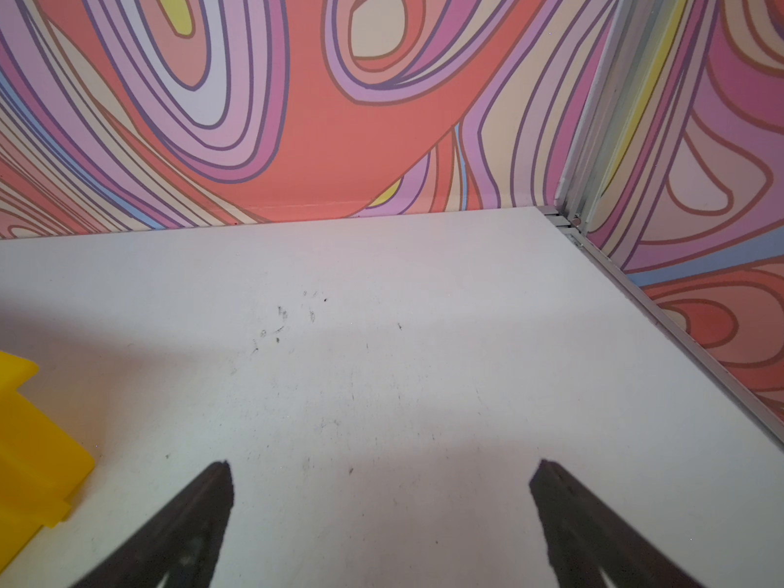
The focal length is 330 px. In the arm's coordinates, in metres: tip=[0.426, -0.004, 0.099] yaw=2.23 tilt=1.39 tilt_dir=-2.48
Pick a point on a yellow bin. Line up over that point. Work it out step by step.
Yellow bin: at (7, 466)
Going straight down, the gripper lands at: (384, 582)
Error right in the image ~ -0.163 m
Error up in the image ~ 0.025 m
Image right, in the arm's axes = (cos(yaw), sin(yaw)) = (cos(2.23), sin(2.23)) = (-0.612, 0.790)
Image up, in the arm's axes = (-sin(yaw), cos(yaw)) = (-0.790, -0.612)
Move = error right * image right + error up * image up = -0.163 * (-0.612, 0.790) + 0.025 * (-0.790, -0.612) = (0.080, -0.144) m
New position = tip + move = (0.426, -0.004) + (0.080, -0.144) = (0.506, -0.148) m
Distance to move = sqrt(0.080**2 + (-0.144)**2) = 0.165 m
Lined up to begin with (within 0.02 m)? 0.165 >= 0.02, so no
